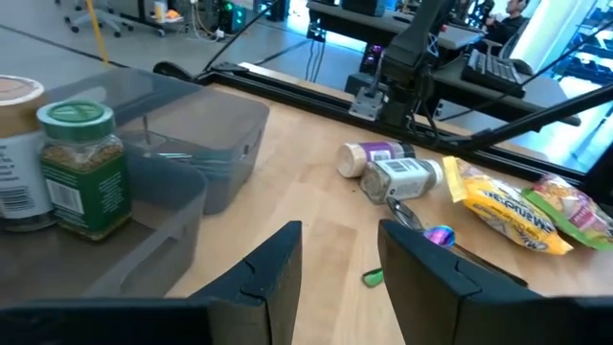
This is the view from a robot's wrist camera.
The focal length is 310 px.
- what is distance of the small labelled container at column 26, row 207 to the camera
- The depth is 240 millimetres.
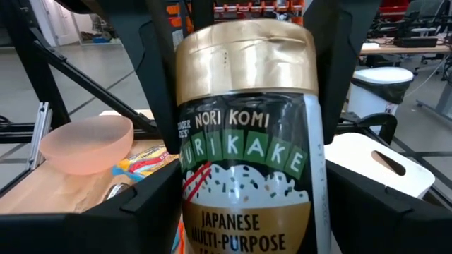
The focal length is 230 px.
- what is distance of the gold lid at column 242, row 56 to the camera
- The depth is 76 millimetres.
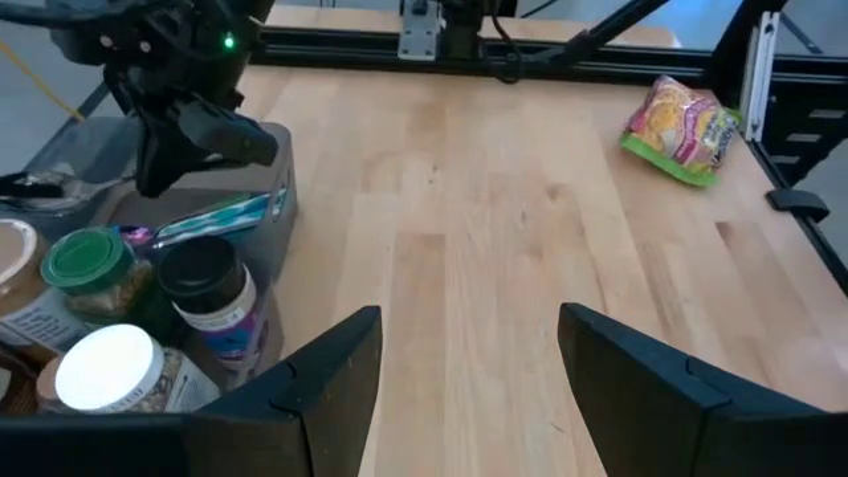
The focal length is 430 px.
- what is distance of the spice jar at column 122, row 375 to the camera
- The depth is 212 millimetres.
